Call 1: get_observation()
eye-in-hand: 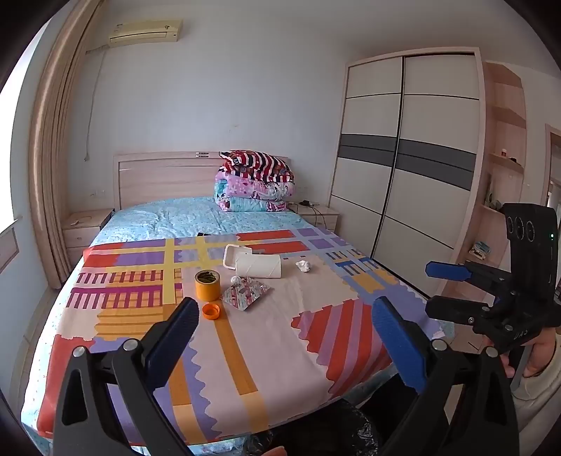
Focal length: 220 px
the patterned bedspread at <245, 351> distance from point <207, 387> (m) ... 0.07
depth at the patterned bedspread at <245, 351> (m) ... 0.25
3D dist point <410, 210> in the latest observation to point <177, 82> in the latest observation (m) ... 2.20
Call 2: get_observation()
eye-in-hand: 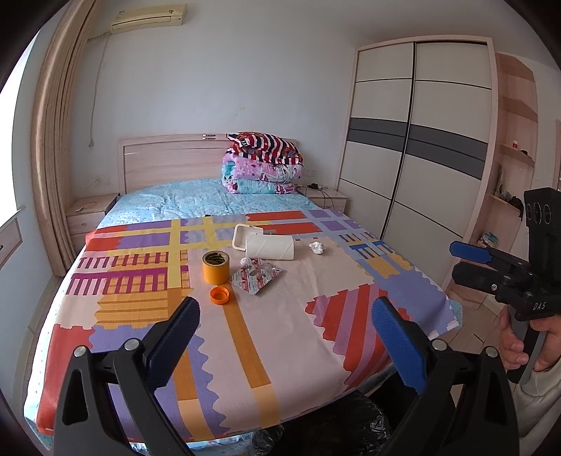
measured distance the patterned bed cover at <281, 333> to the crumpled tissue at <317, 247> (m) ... 0.22
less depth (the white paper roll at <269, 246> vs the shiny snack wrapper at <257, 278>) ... shiny snack wrapper
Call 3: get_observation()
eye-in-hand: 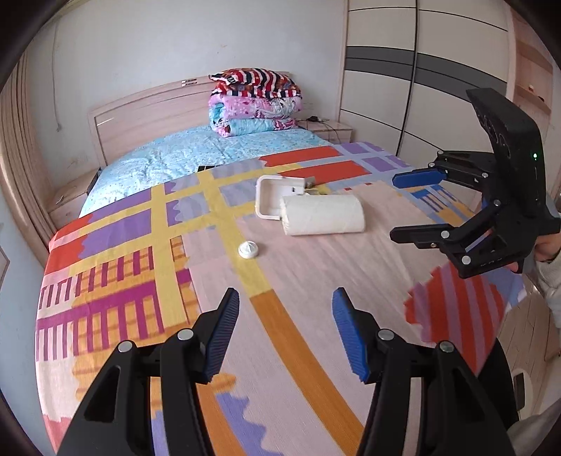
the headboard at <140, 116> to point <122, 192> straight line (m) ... 0.79
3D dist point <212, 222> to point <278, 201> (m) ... 0.08
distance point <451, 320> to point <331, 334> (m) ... 0.13
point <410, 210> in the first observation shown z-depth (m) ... 1.50
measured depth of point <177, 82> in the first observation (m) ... 1.27
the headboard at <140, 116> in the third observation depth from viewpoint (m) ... 1.08
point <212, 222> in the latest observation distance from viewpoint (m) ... 0.24
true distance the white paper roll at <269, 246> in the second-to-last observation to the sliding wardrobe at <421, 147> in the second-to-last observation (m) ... 1.63
